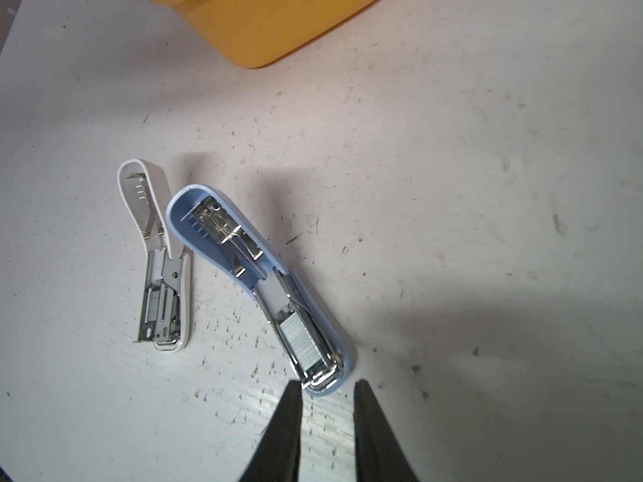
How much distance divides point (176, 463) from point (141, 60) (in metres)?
0.312

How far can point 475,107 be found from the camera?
129 mm

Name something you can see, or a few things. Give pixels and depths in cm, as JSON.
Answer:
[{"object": "white worktop", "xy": [485, 208], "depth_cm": 11.9}, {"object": "opened white plastic stapler", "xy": [163, 268], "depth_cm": 16.8}, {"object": "opened pale-blue plastic stapler", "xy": [264, 284], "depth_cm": 13.9}]

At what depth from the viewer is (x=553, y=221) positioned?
0.355 ft

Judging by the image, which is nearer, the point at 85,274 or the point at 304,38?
the point at 304,38

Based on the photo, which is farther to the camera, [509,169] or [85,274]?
[85,274]

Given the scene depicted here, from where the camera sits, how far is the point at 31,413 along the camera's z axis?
0.732ft

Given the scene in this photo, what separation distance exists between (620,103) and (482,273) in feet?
0.275

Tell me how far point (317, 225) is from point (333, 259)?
0.067 ft

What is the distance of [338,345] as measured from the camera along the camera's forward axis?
0.131 m

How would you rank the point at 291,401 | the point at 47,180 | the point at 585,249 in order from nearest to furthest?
the point at 291,401 < the point at 585,249 < the point at 47,180

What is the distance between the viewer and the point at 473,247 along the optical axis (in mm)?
118

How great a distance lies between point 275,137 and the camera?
0.175 m

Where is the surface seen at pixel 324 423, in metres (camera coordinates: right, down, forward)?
(0.002, 0.081, 0.130)

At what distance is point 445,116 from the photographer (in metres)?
0.134

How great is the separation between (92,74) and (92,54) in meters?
0.027

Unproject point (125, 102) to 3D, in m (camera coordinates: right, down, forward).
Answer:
(-0.185, -0.123, 0.259)

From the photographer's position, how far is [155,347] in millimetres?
174
